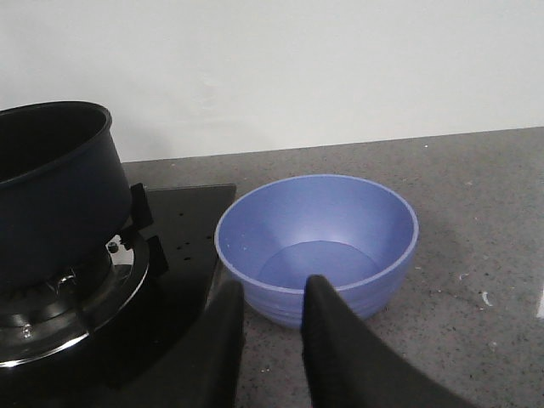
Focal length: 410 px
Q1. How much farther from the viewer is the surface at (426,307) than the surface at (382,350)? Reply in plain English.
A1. 24.6 cm behind.

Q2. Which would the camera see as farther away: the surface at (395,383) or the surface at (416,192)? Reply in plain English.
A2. The surface at (416,192), by depth.

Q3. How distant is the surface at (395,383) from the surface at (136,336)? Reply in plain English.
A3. It's about 29.9 cm.

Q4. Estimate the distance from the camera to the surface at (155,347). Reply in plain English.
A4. It's about 31.1 cm away.

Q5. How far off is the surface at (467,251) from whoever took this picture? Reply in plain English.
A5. 37.1 cm, roughly.

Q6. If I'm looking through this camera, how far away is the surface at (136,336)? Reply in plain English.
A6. Maybe 32.5 cm.

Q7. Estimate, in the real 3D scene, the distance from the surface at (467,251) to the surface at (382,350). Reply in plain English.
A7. I'd say 33.1 cm.

